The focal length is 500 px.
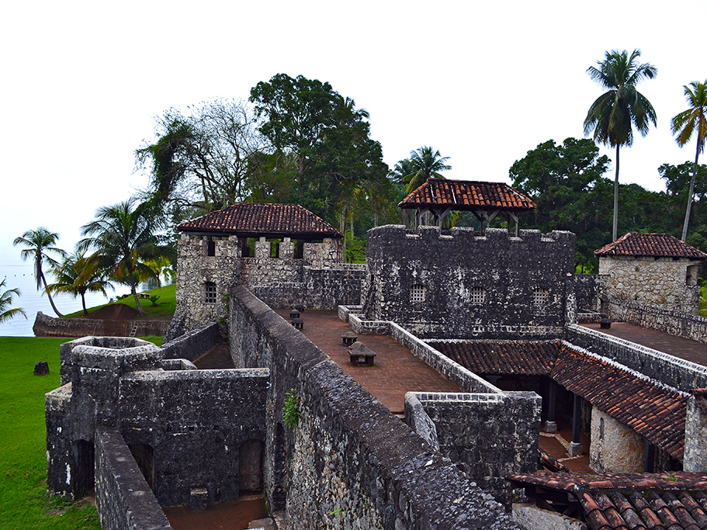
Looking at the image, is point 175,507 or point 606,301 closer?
point 175,507

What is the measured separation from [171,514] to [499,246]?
535 inches

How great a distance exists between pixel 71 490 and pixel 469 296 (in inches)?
536

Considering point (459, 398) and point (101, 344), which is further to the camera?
point (101, 344)

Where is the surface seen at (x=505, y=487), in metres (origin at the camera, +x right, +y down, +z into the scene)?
(2.97, 4.35, 9.76)

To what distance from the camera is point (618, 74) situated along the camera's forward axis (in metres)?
34.0

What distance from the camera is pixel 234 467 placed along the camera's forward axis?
12131 millimetres

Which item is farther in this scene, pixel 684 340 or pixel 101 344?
pixel 684 340

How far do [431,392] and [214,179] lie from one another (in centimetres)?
3148

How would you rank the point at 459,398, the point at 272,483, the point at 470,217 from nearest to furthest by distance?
the point at 459,398 → the point at 272,483 → the point at 470,217

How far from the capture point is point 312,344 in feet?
32.8

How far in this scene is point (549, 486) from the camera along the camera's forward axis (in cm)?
663

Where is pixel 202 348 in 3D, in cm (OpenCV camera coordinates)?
(-669, 371, 2226)

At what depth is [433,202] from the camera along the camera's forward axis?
61.6ft

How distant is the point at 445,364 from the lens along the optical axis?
12.0m

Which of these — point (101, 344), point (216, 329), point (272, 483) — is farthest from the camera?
point (216, 329)

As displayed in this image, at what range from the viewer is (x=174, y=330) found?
2522 cm

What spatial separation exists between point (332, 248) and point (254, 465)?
47.6 ft

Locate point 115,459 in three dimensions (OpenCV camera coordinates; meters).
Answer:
(-4.61, 3.77, 9.76)

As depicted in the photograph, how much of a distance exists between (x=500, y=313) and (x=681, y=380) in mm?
7085

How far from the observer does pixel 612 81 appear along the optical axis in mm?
34445

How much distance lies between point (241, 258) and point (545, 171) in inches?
988

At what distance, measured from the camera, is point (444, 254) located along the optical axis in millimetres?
18498
